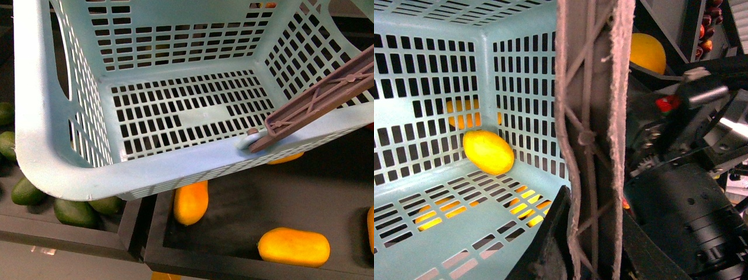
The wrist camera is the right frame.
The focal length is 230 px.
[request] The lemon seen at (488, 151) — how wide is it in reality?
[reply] around 5.0 centimetres
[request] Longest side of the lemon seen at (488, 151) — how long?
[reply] around 7.9 centimetres
